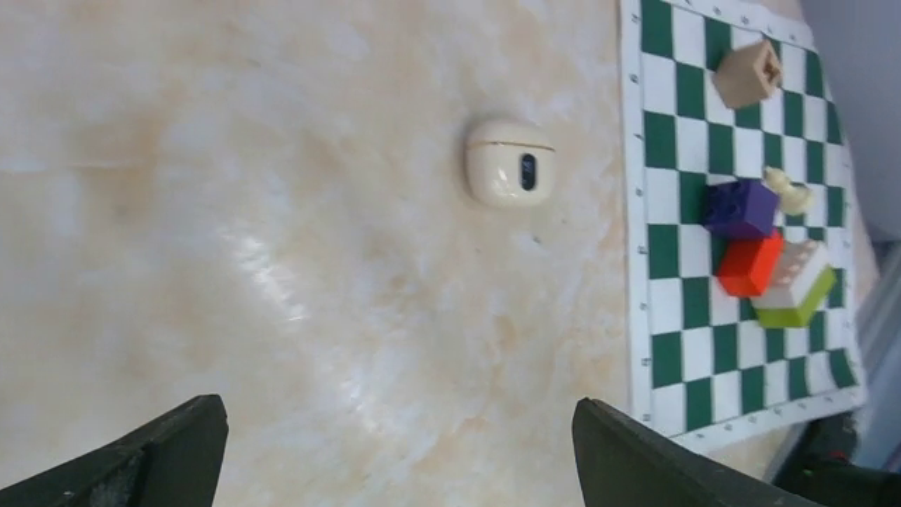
To grasp the purple block at (741, 202), the gripper must open about 4.6 cm.
The tan block at (745, 76) sits 42.5 cm from the camera.
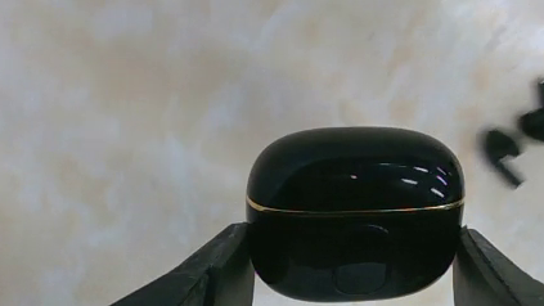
To grasp the glossy black charging case at (355, 188), the gripper must open about 5.0 cm.
The glossy black charging case at (355, 188) sits 12.5 cm from the camera.
